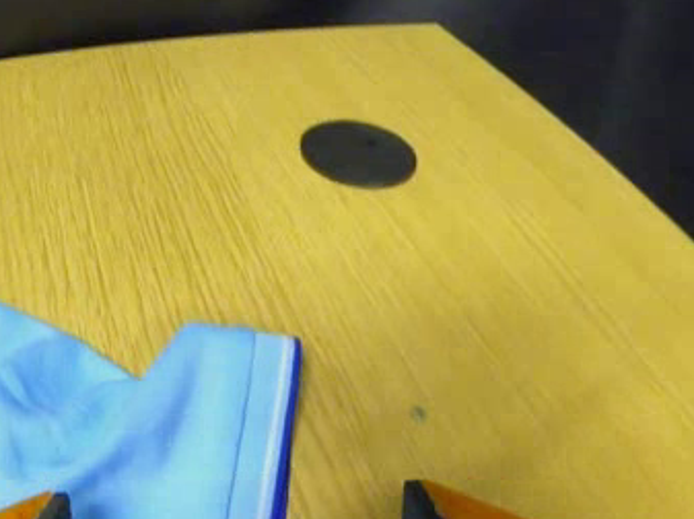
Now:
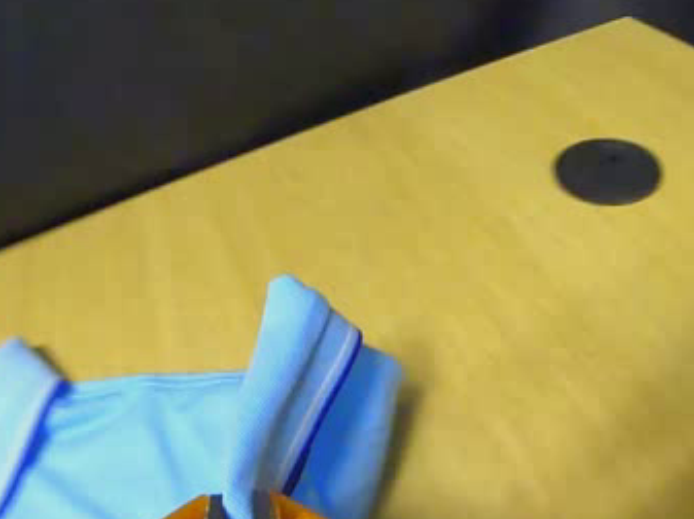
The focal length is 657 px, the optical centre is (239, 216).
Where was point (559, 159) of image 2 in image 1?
[311, 131]
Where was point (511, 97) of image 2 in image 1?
[286, 66]
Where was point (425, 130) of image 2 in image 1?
[182, 77]
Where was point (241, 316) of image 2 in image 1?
out of view
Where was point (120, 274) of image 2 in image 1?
out of view
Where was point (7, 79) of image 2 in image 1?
out of view
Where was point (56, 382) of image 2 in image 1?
out of view
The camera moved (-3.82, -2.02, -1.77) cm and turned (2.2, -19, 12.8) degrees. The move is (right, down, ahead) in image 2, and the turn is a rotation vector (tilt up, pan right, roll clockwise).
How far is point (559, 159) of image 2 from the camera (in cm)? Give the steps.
Match in image 1: (311, 131)
Lens distortion: too large to triangulate
Depth by eye ≈ 30.1 cm
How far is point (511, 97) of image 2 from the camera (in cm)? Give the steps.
Match in image 1: (286, 66)
Lens distortion: too large to triangulate
Depth by eye ≈ 35.5 cm
